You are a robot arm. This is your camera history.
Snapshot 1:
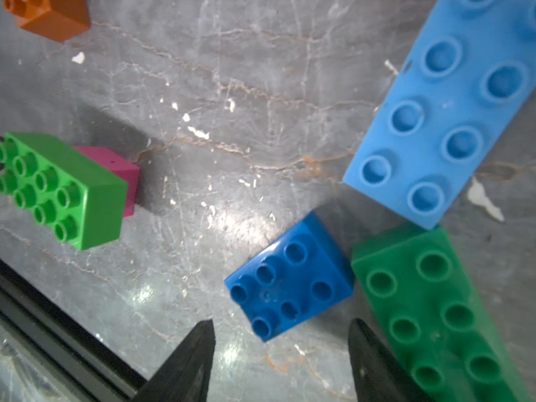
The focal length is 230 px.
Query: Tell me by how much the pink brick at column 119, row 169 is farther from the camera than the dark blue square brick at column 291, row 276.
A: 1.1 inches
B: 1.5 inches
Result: B
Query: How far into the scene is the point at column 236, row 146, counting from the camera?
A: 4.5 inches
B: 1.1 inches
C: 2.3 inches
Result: A
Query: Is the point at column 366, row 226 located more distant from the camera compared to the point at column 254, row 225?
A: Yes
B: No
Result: B
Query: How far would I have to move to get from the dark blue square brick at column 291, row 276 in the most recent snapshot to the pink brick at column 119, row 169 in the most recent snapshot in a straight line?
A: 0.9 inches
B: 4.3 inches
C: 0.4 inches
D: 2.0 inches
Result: B
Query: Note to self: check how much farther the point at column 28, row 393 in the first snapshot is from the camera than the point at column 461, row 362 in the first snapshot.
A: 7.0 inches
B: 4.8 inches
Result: A
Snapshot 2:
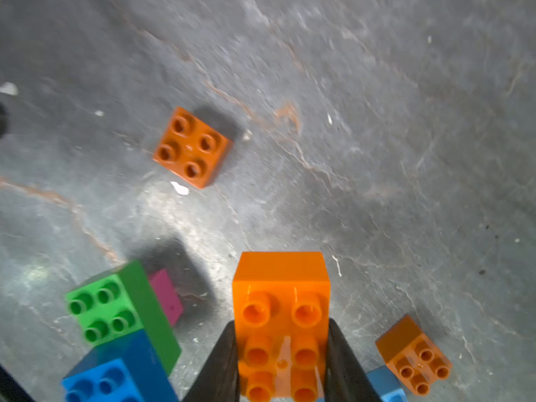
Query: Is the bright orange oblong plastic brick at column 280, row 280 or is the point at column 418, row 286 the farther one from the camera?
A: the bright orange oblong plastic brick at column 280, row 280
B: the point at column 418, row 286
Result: B
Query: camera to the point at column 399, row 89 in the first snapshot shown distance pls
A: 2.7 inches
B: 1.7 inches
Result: A
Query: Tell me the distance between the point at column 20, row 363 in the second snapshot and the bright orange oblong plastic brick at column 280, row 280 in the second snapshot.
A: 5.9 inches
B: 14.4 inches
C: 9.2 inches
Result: C
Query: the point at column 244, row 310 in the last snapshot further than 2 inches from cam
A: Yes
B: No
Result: A
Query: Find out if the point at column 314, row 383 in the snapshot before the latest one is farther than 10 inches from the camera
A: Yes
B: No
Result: B
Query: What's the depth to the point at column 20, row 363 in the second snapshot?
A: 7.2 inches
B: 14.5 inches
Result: A
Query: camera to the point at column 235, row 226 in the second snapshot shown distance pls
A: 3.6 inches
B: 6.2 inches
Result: B
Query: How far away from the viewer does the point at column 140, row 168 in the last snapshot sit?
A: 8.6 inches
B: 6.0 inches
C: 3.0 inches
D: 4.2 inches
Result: B
